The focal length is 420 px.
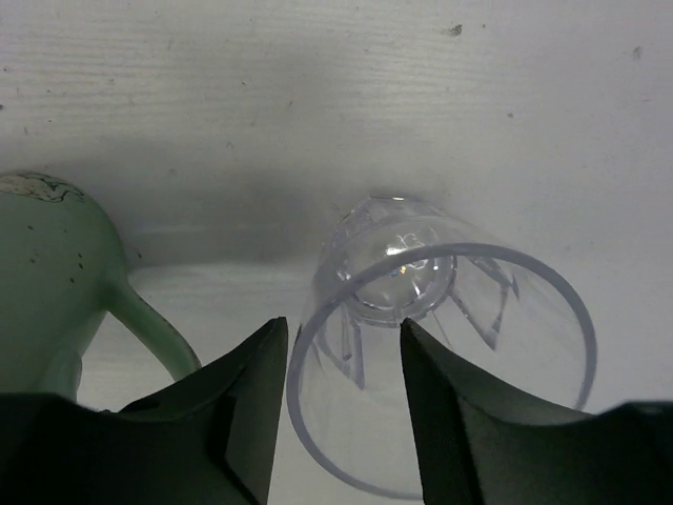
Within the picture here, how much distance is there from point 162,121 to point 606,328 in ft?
0.782

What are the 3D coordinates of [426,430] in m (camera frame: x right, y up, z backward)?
(0.020, -0.042, -0.101)

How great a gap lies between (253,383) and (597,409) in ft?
0.243

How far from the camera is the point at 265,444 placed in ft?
0.359

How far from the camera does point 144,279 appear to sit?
7.39 inches

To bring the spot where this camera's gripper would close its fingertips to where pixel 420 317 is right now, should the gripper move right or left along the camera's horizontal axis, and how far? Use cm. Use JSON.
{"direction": "right", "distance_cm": 3.8}

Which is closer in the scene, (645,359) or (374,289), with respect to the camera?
(374,289)

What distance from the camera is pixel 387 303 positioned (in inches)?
7.67

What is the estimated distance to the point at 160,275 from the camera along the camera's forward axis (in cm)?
18.7

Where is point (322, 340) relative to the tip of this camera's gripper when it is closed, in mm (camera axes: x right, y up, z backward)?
(-9, -20, -47)

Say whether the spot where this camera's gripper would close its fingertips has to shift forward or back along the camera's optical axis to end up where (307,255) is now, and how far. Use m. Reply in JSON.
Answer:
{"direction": "forward", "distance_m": 0.040}

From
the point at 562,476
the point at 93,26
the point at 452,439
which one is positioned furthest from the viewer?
the point at 93,26

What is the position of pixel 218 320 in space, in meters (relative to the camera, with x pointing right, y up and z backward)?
(-0.061, -0.029, -0.199)

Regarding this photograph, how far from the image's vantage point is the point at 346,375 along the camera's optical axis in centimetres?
20.8

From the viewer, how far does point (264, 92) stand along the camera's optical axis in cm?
16.1

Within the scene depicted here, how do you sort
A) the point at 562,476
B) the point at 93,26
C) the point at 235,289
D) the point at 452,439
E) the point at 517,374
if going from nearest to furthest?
the point at 562,476 → the point at 452,439 → the point at 93,26 → the point at 235,289 → the point at 517,374

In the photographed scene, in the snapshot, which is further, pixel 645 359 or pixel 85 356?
pixel 645 359

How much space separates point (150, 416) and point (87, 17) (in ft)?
0.528

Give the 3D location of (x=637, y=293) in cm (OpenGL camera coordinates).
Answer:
(15.2, -1.8, -21.2)

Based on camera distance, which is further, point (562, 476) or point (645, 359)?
point (645, 359)

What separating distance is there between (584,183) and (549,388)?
0.116 metres

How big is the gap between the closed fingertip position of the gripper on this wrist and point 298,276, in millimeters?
49

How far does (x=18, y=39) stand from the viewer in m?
0.148

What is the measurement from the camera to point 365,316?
0.196 metres

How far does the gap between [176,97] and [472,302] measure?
6.16 inches

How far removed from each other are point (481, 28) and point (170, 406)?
166 millimetres

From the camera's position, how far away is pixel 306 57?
0.515 feet
